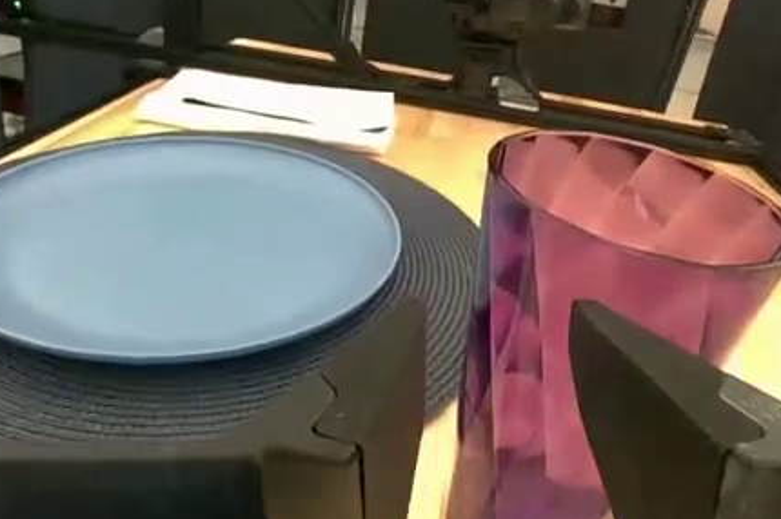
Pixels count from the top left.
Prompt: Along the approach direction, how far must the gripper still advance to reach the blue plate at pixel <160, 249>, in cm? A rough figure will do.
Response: about 24 cm

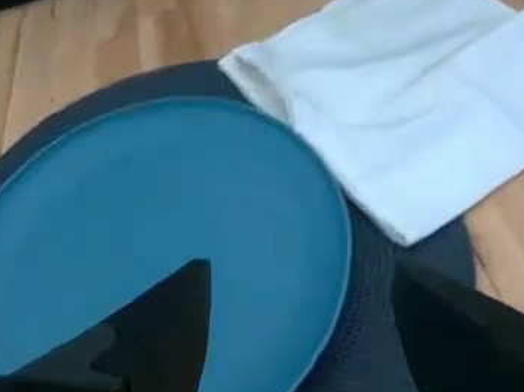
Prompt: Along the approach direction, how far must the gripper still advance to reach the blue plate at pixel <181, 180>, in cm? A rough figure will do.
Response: about 24 cm

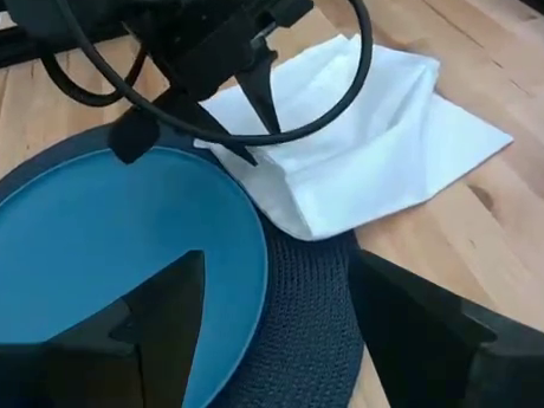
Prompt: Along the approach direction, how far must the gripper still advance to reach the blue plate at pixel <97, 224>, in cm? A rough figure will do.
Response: about 22 cm

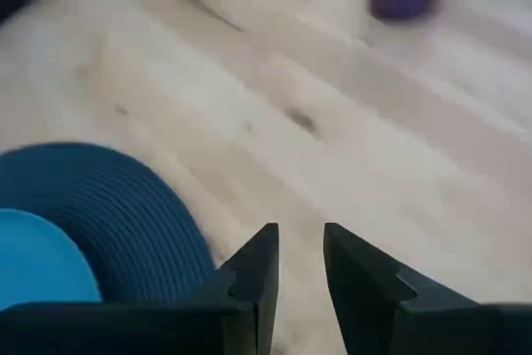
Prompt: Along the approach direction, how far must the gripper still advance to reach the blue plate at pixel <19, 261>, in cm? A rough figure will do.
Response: about 11 cm

